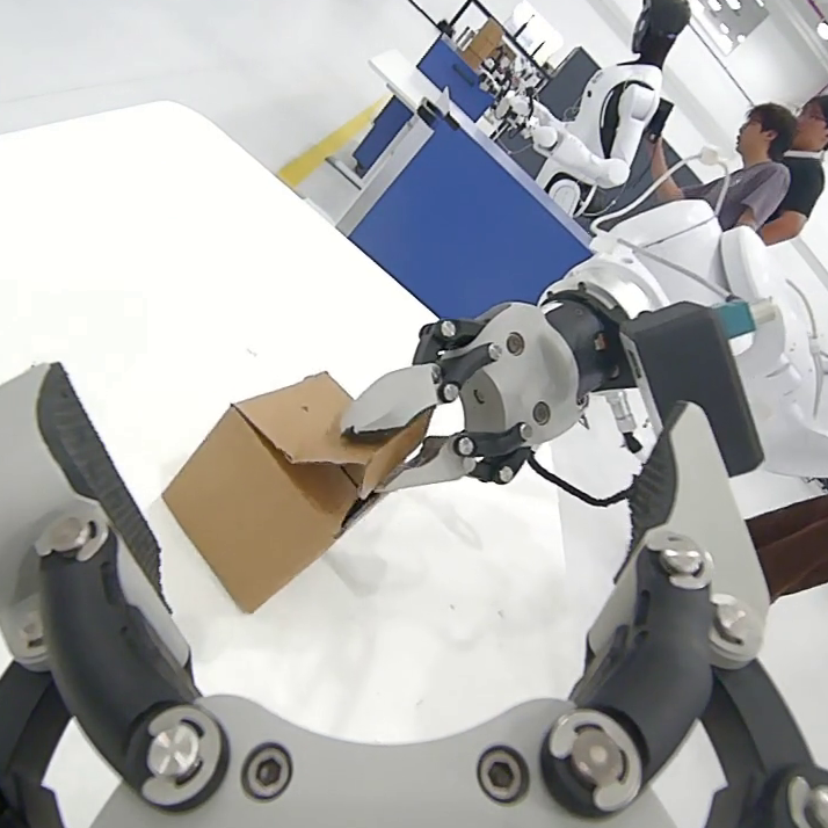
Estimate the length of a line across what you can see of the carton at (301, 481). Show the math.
Actual span ≈ 8.0 cm
Edge pixels: (226, 411), (348, 526)
Apparent span = √((348 − 226)² + (526 − 411)²) = 168 px
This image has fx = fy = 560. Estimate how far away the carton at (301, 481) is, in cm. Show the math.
Depth = focal length × actual span / apparent span = 560 × 8.0 / 168 = 26.7 cm
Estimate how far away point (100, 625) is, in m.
0.067
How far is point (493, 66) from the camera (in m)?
2.687
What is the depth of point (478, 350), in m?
0.269
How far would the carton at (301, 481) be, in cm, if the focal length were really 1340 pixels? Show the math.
Depth = focal length × actual span / apparent span = 1340 × 8.0 / 168 = 63.8 cm
